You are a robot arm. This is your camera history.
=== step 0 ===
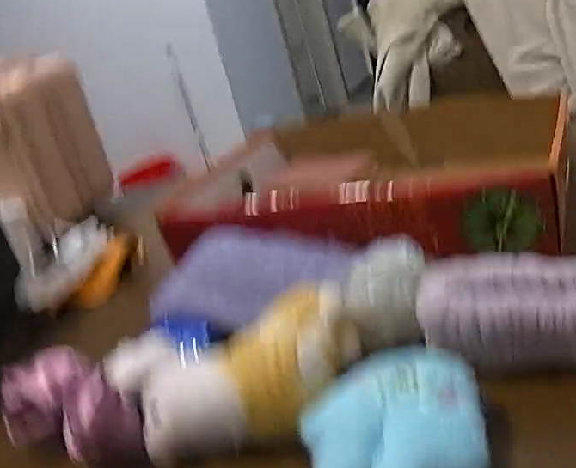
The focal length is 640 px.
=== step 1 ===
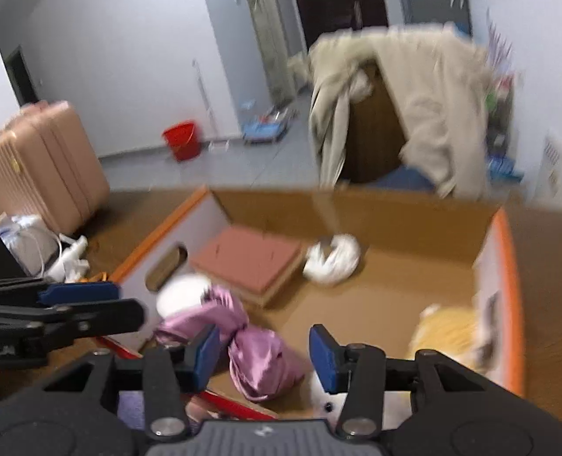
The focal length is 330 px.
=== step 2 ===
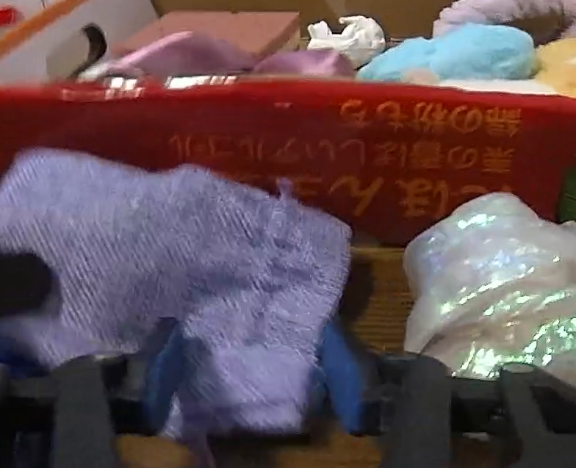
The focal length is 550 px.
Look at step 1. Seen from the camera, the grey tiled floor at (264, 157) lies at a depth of 251.1 centimetres.
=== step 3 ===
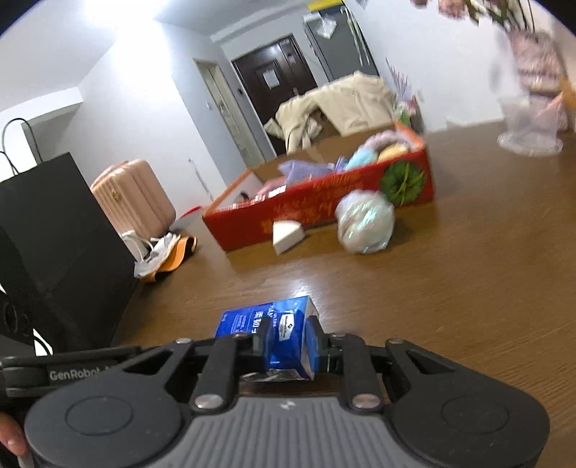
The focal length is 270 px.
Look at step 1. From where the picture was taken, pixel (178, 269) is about 34.2 centimetres away.
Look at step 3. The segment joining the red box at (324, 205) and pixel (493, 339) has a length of 25.1 centimetres.
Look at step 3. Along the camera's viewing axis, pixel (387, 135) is 40.6 centimetres out.
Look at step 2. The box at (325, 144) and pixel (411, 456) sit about 12.8 centimetres from each other.
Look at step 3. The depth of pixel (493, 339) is 13.8 centimetres.
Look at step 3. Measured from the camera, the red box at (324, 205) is 33.5 centimetres away.
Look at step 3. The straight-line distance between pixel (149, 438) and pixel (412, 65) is 196.6 centimetres.
